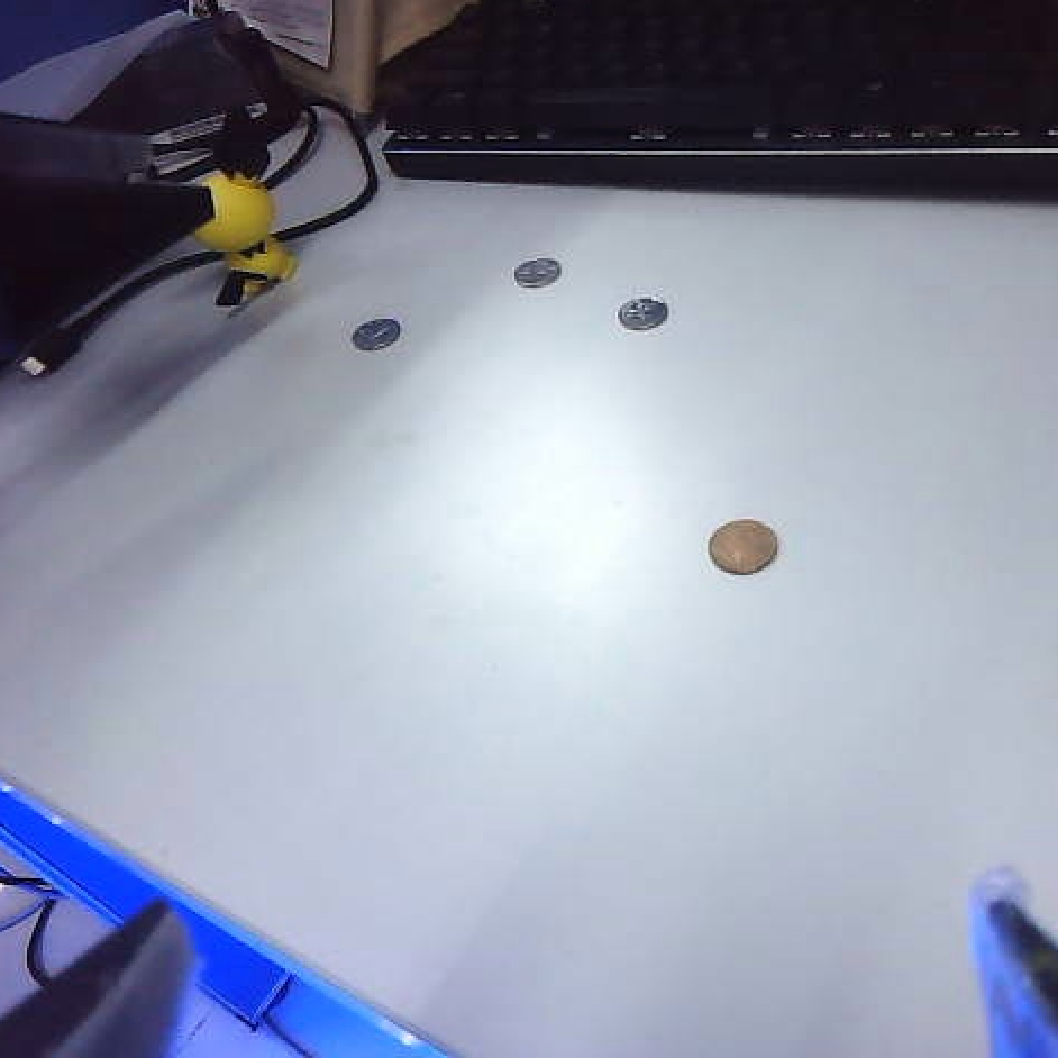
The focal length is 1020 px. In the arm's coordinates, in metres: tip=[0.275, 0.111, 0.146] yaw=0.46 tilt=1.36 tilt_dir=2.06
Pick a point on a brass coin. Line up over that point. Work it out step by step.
Brass coin: at (742, 549)
Where the gripper would land: below the picture
Gap right in the picture: about 0.007 m
Gap up in the picture: about 0.165 m
Picture right, in the arm's axes = (cos(yaw), sin(yaw)) = (cos(0.46), sin(0.46)) = (0.896, 0.444)
Picture up, in the arm's axes = (-sin(yaw), cos(yaw)) = (-0.444, 0.896)
Move = gap right * picture right + gap up * picture up = 0.007 * (0.896, 0.444) + 0.165 * (-0.444, 0.896) = (-0.067, 0.151) m
New position = tip + move = (0.275, 0.111) + (-0.067, 0.151) = (0.208, 0.262) m
Distance to move = sqrt((-0.067)^2 + 0.151^2) = 0.165 m
Lined up to begin with (within 0.02 m)? 0.165 >= 0.02, so no
